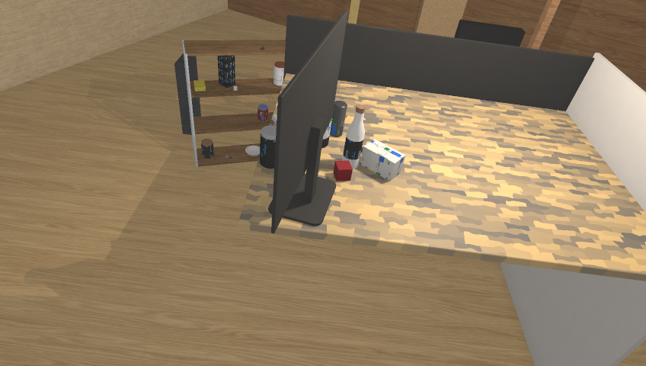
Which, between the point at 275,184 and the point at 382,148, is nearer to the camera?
the point at 275,184

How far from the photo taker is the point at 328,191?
4.359 feet

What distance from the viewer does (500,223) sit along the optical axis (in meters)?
1.319

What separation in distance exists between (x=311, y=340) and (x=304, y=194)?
995mm

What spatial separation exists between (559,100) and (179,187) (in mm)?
2216

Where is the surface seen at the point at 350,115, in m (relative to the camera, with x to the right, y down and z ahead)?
(0.114, -0.284, 1.741)

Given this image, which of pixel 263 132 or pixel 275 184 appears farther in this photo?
pixel 263 132

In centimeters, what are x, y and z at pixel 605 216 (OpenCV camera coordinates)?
(96.3, 11.3, 141.1)

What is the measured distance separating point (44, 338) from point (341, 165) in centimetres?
155.3

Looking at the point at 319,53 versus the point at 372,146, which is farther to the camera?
the point at 372,146

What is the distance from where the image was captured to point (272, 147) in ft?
4.397

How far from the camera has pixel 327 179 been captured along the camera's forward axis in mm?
1376

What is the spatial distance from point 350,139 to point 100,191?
6.231ft

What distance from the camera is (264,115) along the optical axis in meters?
2.855

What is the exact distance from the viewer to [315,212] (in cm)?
124.8

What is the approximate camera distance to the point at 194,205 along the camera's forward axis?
2.564 m

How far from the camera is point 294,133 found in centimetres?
94.1
